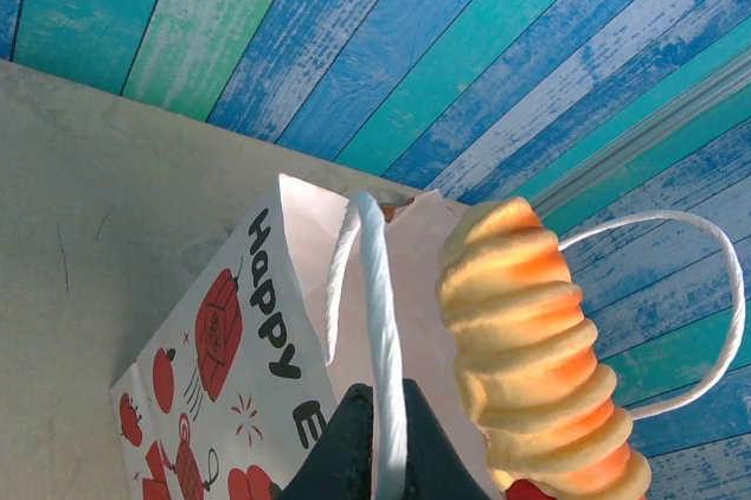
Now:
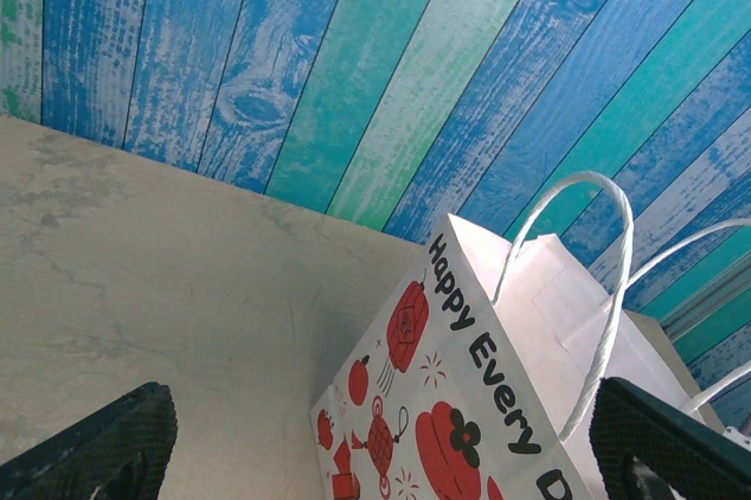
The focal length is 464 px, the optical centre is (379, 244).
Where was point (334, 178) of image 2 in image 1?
[127, 43]
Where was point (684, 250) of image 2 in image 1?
[539, 151]
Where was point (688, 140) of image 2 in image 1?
[566, 34]
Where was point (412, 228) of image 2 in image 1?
[248, 117]
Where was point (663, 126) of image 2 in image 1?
[546, 14]
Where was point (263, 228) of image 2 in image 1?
[9, 117]
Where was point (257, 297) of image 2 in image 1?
[0, 232]
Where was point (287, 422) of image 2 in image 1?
[57, 416]
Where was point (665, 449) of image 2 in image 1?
on the gripper
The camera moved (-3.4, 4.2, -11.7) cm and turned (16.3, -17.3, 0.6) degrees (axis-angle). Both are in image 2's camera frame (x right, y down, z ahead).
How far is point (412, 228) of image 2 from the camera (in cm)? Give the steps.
In image 1: (248, 117)
Lens distortion: small
Corrected for the turn = (248, 117) rotated by (-16.3, 17.3, -0.6) degrees = (394, 256)
Disparity in y = 256 - 228 = 28 px
Pixels from centre = 256 - 244 = 12 px
Depth = (focal length * move down - pixels from centre * move ahead) / disparity = (464 * 4.2 - 12 * (-11.7)) / 28 = (1948.8 - (-140.4)) / 28 = 2089.2 / 28 = 74.6 cm
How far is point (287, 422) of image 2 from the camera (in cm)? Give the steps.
In image 1: (57, 416)
Lens distortion: small
Corrected for the turn = (57, 416) rotated by (-16.3, 17.3, -0.6) degrees = (205, 549)
Disparity in y = 549 - 422 = 127 px
Pixels from centre = 549 - 244 = 305 px
Depth = (focal length * move down - pixels from centre * move ahead) / disparity = (464 * 4.2 - 305 * (-11.7)) / 127 = (1948.8 - (-3568.5)) / 127 = 5517.3 / 127 = 43.4 cm
